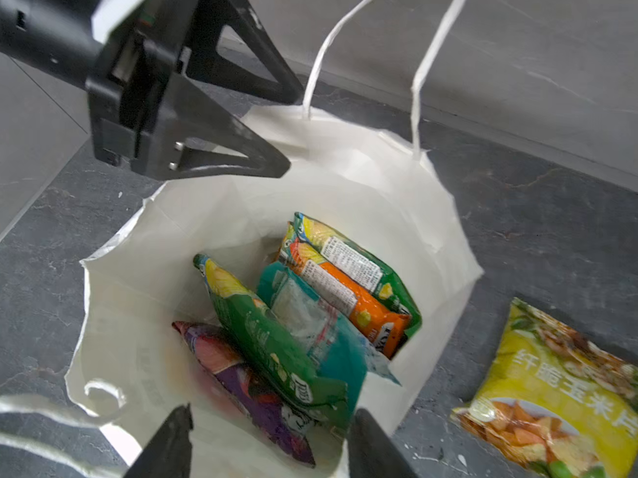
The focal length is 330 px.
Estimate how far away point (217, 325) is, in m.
0.315
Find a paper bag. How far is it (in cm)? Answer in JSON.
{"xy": [356, 182], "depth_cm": 22.8}
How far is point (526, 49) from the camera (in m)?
0.357
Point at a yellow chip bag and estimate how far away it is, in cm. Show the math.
Pixel: (568, 408)
Edges: (532, 468), (600, 349)
Size in the image = √((600 − 532)² + (468 − 349)²) = 137 px
Physical size ≈ 12.8 cm
Distance from the camera = focal length × physical size / size in the image = 330 × 12.8 / 137 = 30.8 cm
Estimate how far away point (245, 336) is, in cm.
26.4
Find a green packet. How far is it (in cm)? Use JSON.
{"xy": [268, 347], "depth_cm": 24.5}
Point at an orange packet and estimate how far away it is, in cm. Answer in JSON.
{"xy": [383, 324], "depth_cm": 28.7}
